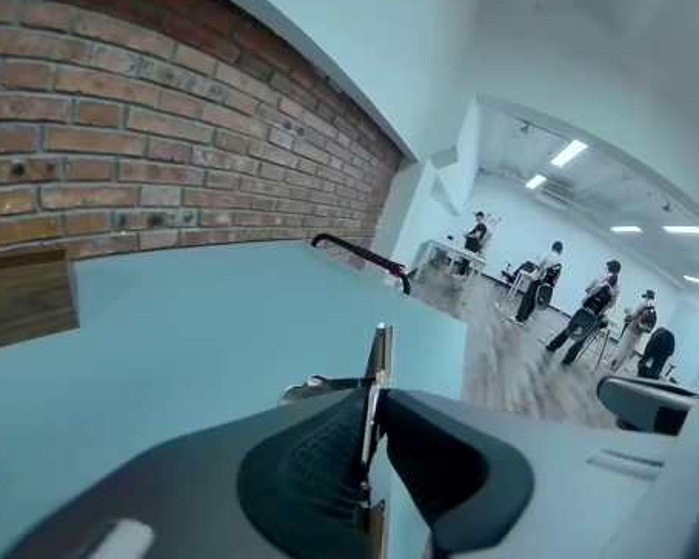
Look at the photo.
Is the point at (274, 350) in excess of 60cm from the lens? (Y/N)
N
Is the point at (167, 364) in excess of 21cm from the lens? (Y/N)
Y
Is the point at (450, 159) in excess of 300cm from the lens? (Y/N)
N
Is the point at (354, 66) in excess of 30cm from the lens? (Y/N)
Y
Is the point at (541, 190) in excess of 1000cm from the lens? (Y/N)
N
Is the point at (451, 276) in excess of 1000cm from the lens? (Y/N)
N
